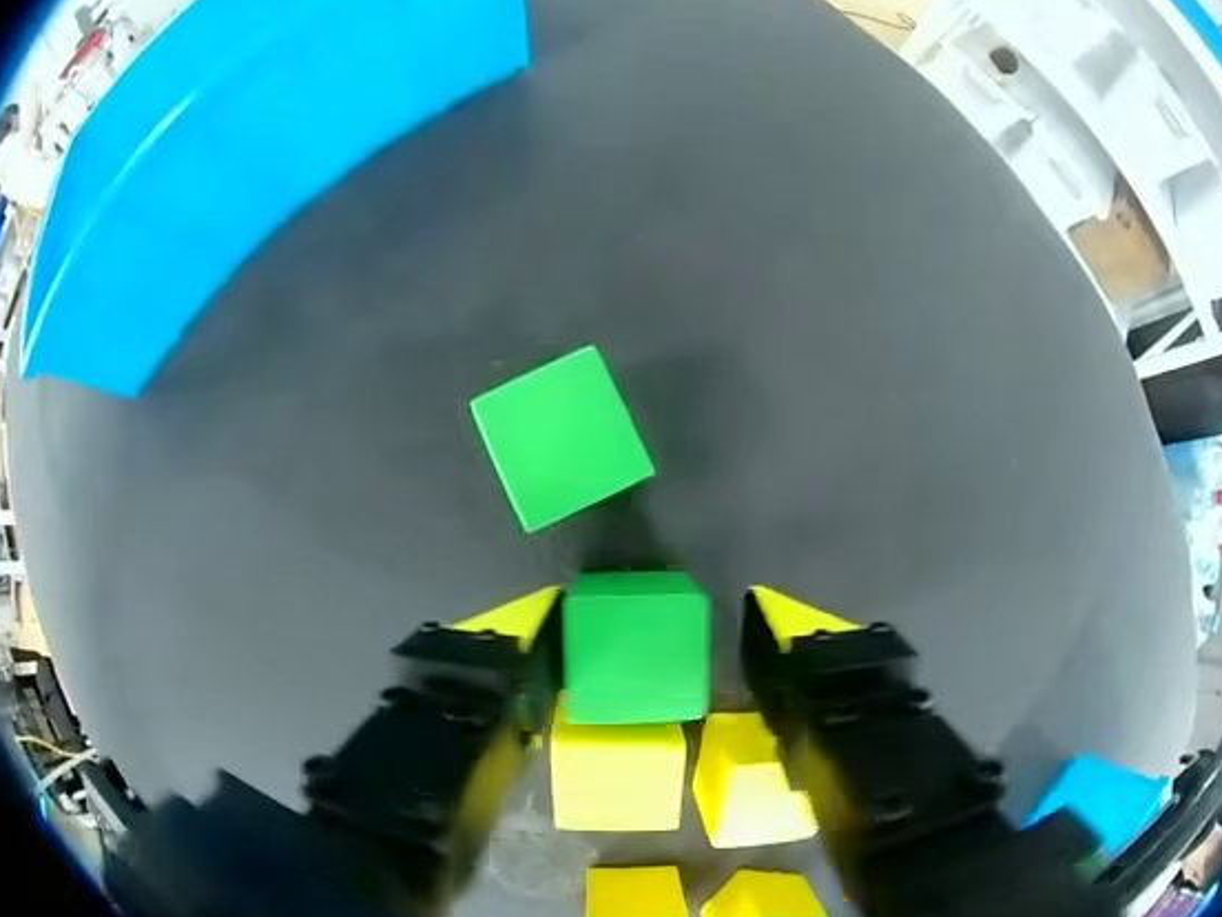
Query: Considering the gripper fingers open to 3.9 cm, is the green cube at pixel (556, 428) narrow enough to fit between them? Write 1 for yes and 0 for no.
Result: 1
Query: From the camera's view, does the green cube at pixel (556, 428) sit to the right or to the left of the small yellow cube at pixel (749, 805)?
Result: left
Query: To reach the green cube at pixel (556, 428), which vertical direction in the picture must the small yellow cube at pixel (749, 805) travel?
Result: up
